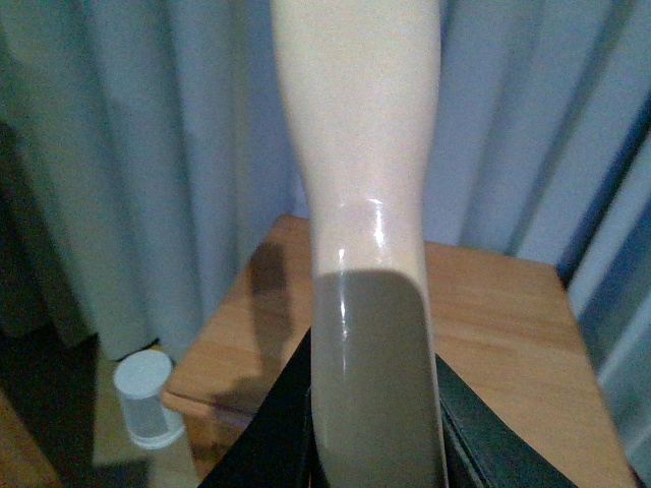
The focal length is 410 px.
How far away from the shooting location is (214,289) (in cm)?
72.8

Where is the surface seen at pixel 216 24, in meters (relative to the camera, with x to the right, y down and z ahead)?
(-0.140, -0.287, 0.515)

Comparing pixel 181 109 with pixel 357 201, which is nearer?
pixel 357 201

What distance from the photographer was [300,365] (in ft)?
0.272

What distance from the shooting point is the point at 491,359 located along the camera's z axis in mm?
484

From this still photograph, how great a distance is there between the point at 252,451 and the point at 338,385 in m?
0.017

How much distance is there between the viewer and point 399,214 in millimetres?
78

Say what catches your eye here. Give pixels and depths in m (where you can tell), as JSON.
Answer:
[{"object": "small white cylinder", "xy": [148, 395]}, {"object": "brush", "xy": [361, 153], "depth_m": 0.080}, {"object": "wooden side table", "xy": [488, 315], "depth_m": 0.545}]

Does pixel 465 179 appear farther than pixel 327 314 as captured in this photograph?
Yes

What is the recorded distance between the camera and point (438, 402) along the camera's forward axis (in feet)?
0.238

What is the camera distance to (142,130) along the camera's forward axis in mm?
613

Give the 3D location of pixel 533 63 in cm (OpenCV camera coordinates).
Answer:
(26.4, -23.6, 51.1)

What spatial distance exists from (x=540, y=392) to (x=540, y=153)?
1.072 feet

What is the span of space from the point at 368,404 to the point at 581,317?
0.678m

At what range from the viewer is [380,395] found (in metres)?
0.067

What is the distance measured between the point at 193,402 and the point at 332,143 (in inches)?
16.42

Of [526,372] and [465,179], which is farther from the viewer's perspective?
[465,179]

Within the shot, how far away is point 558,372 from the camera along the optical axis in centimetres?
47.6
